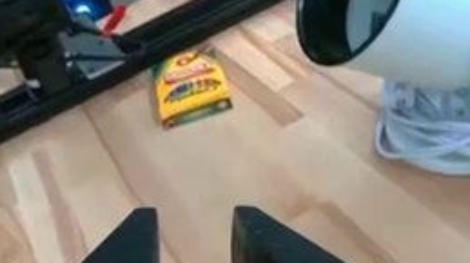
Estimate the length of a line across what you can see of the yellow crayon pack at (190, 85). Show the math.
True size ≈ 7.3 cm
Opposite edges: (156, 96), (224, 75)
Size in pixels = √((224 - 156)² + (96 - 75)²) = 71 px
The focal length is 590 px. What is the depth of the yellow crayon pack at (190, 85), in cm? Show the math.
Distance = focal length × true size / size in pixels = 590 × 7.3 / 71 = 60.7 cm
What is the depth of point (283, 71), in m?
0.596
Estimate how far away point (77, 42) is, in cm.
69.8
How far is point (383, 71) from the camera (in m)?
0.367
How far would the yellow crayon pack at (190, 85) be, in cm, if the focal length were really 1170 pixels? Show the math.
Distance = focal length × true size / size in pixels = 1170 × 7.3 / 71 = 120.3 cm
